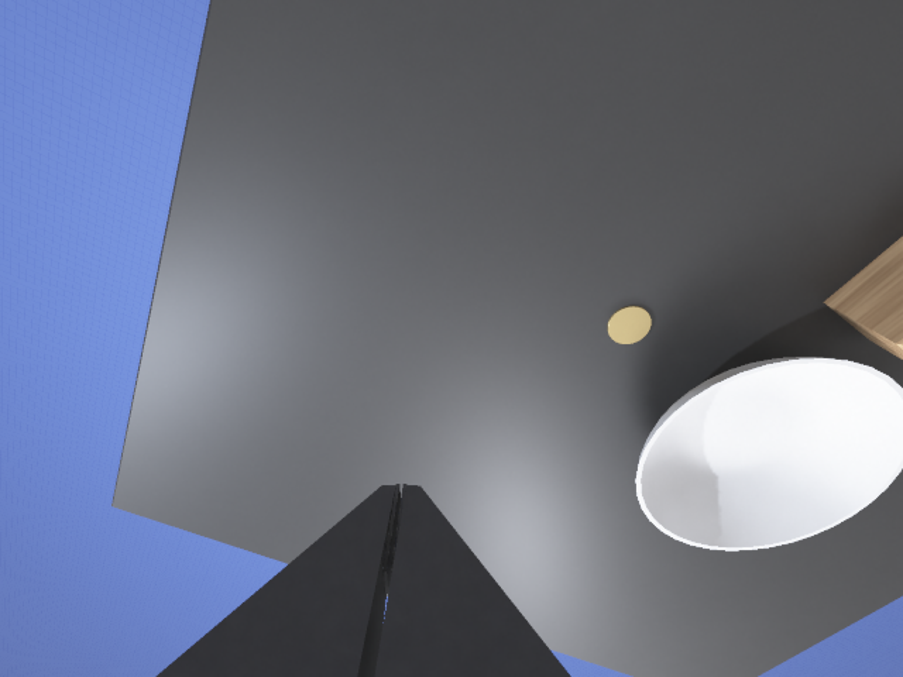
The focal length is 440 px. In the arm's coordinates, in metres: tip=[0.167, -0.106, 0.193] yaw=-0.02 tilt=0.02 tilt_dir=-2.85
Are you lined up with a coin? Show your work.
Coin: at (628, 325)
Where the gripper would land: (443, 242)
Error right in the picture ≈ 0.112 m
Error up in the picture ≈ -0.050 m
Picture right, in the arm's axes = (cos(yaw), sin(yaw)) = (cos(-0.02), sin(-0.02)) = (1.000, -0.020)
Picture up, in the arm's axes = (-sin(yaw), cos(yaw)) = (0.020, 1.000)
Move = error right * picture right + error up * picture up = 0.112 * (1.000, -0.020) + (-0.050) * (0.020, 1.000) = (0.111, -0.052) m
New position = tip + move = (0.167, -0.106) + (0.111, -0.052) = (0.278, -0.158) m
Distance to move = sqrt(0.111^2 + (-0.052)^2) = 0.123 m
Lined up (within 0.02 m)? 0.123 >= 0.02, so no
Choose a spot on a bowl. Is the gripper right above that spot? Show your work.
Bowl: at (772, 453)
Where the gripper would land: (443, 242)
Error right in the picture ≈ 0.231 m
Error up in the picture ≈ -0.147 m
Picture right, in the arm's axes = (cos(yaw), sin(yaw)) = (cos(-0.02), sin(-0.02)) = (1.000, -0.020)
Picture up, in the arm's axes = (-sin(yaw), cos(yaw)) = (0.020, 1.000)
Move = error right * picture right + error up * picture up = 0.231 * (1.000, -0.020) + (-0.147) * (0.020, 1.000) = (0.228, -0.152) m
New position = tip + move = (0.167, -0.106) + (0.228, -0.152) = (0.395, -0.258) m
Distance to move = sqrt(0.228^2 + (-0.152)^2) = 0.274 m
Lined up (within 0.02 m)? 0.274 >= 0.02, so no
